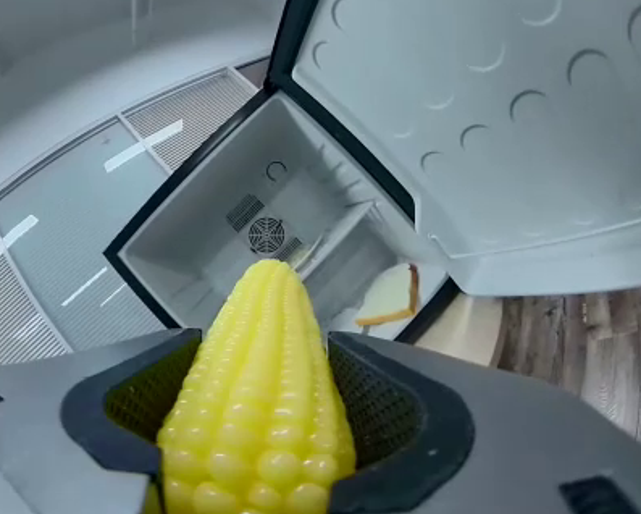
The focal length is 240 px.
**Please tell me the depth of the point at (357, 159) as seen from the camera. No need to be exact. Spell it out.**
three hundred thirty-three millimetres

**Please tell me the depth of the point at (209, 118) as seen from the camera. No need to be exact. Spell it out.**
one thousand five hundred twenty-nine millimetres

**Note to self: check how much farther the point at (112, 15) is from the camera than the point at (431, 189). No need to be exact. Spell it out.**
seven hundred six millimetres

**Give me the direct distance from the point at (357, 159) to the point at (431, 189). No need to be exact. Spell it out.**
one hundred nine millimetres

